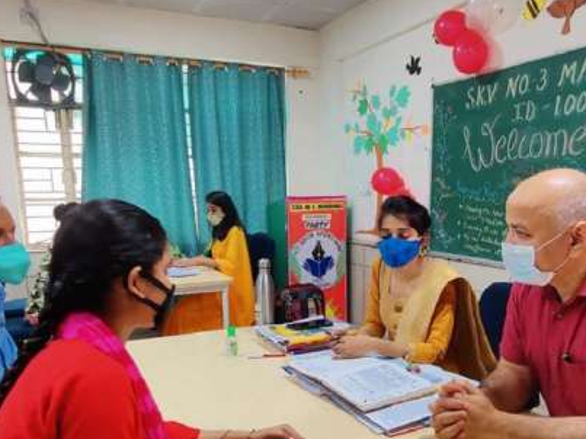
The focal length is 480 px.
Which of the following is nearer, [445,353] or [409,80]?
[445,353]

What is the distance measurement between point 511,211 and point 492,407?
1.58 ft

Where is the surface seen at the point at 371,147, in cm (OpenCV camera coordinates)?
(67, -60, 399)

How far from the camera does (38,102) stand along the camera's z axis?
3.97 meters

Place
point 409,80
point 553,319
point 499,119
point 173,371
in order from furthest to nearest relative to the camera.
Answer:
point 409,80
point 499,119
point 173,371
point 553,319

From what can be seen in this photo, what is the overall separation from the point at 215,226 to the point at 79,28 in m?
1.95

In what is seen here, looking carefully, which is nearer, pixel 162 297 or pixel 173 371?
pixel 162 297

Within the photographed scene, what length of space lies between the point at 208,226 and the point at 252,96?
4.10 feet

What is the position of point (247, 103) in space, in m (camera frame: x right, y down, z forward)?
(-0.40, -1.06, 4.48)

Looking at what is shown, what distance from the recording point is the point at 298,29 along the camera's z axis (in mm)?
4636

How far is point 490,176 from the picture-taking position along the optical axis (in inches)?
109

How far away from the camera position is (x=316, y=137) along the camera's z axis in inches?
190

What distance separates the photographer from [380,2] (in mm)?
3746

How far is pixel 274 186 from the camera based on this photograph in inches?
183

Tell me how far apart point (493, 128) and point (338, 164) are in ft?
6.44

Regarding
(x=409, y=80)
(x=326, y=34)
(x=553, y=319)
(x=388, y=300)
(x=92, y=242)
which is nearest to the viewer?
(x=92, y=242)

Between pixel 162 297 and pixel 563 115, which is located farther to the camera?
pixel 563 115

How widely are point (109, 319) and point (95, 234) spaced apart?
0.16 metres

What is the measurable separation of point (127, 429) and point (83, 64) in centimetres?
386

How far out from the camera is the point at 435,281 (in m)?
1.79

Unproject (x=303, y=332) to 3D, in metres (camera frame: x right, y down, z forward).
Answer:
(0.04, 0.42, 1.81)

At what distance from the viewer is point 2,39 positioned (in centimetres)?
386

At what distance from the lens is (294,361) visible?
154 cm
